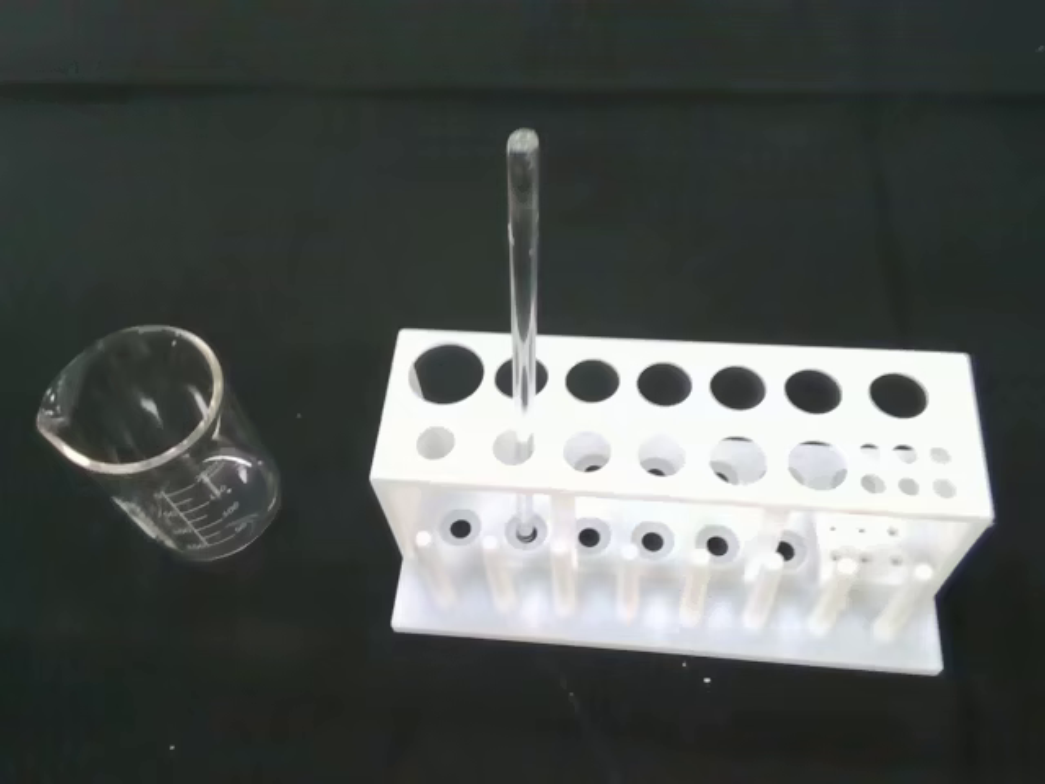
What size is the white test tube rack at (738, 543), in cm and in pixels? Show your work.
Actual size: about 22.4 cm
Edge pixels: (372, 484), (992, 516)
Size in the image = sqrt((992 - 372)^2 + (516 - 484)^2) = 621 px
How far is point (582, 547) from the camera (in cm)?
44.7
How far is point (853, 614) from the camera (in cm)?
41.8
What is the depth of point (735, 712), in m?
0.41
